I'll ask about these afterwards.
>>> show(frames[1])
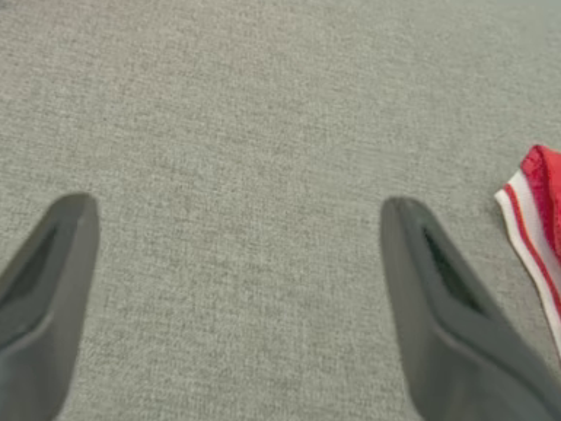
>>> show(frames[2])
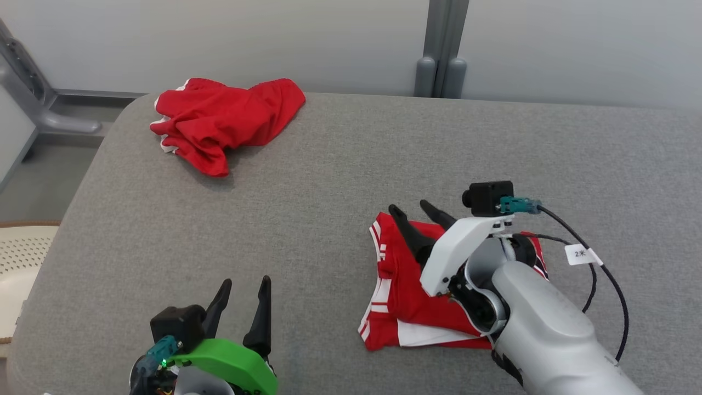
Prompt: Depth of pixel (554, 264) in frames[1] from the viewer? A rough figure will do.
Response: 269mm or so.

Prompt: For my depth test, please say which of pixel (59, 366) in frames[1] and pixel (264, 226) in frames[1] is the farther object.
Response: The more distant is pixel (264, 226) in frames[1].

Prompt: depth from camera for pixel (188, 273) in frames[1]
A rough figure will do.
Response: It's about 226mm away.

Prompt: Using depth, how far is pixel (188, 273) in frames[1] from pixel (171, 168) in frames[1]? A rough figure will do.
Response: Estimated: 45mm.

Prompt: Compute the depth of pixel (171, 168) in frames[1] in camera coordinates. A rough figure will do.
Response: Close to 253mm.

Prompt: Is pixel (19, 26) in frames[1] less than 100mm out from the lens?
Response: Nope.

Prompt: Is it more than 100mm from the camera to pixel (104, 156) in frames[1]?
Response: Yep.

